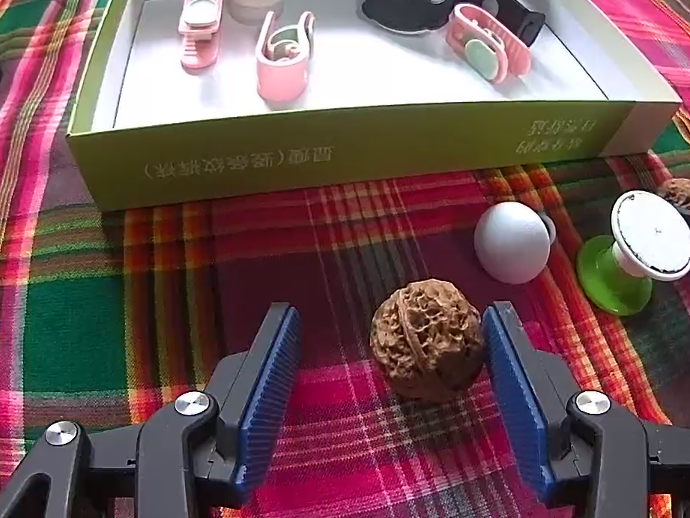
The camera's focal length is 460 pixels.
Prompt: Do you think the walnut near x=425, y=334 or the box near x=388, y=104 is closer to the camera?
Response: The walnut.

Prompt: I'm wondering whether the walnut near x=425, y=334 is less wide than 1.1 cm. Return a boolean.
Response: False

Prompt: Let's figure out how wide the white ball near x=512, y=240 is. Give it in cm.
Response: Around 2.4 cm.

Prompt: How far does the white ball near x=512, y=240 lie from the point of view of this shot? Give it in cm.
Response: Around 13.4 cm.

